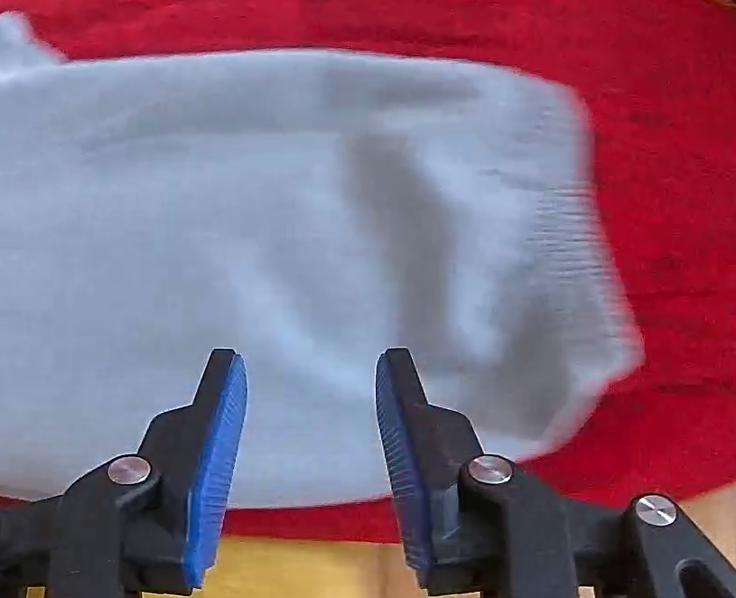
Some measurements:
- pixel (x=164, y=297) depth: 18.4 cm
- pixel (x=349, y=15) rearward offset from pixel (x=608, y=467): 6.8 cm
- camera range to pixel (x=59, y=486): 16.1 cm
- estimated 3D distance, pixel (x=265, y=13) to pixel (x=349, y=15): 4.4 cm
- measured depth of pixel (x=265, y=13): 25.8 cm
- pixel (x=305, y=266) distance from viewpoint: 18.8 cm
